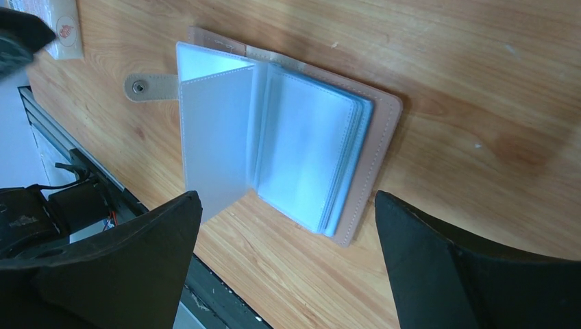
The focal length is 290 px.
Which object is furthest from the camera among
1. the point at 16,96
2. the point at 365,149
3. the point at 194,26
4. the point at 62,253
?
the point at 16,96

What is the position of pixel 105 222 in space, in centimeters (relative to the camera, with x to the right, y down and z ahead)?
(-27.7, 9.1, 44.3)

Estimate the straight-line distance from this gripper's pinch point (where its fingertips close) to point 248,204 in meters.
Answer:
0.10

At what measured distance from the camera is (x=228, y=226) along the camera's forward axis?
28.0 cm

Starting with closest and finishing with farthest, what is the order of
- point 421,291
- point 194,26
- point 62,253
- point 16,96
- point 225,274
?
point 62,253 → point 421,291 → point 194,26 → point 225,274 → point 16,96

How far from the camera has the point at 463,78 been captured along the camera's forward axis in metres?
0.12

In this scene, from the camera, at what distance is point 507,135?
0.12m

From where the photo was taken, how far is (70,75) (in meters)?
0.38

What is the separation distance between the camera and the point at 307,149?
176 mm

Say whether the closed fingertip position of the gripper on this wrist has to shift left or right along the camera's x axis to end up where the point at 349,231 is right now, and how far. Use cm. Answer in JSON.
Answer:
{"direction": "right", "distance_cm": 4.5}

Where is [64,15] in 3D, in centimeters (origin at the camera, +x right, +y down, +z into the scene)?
(-23.1, -15.3, 30.2)

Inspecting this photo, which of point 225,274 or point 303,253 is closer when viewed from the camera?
point 303,253

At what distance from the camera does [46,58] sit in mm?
416

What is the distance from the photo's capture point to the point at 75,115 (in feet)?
1.40

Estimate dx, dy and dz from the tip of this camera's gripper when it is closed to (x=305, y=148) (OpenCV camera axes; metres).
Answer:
(0.017, -0.027, 0.028)

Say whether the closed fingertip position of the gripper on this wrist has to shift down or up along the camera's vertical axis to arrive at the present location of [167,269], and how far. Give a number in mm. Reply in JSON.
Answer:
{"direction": "down", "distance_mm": 21}

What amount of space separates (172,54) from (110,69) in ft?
0.40

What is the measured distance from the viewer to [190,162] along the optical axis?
0.16m

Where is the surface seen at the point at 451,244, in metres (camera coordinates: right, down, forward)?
(0.045, 0.022, 0.080)

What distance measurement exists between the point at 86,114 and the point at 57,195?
11.7 cm

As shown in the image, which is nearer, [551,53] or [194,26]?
[551,53]

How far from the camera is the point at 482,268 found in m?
0.07

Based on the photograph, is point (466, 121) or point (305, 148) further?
point (305, 148)

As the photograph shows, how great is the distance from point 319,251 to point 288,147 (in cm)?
8.3

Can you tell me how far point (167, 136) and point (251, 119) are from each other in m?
0.14

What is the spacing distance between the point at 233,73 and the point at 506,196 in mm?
144

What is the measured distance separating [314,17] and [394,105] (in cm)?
6.3
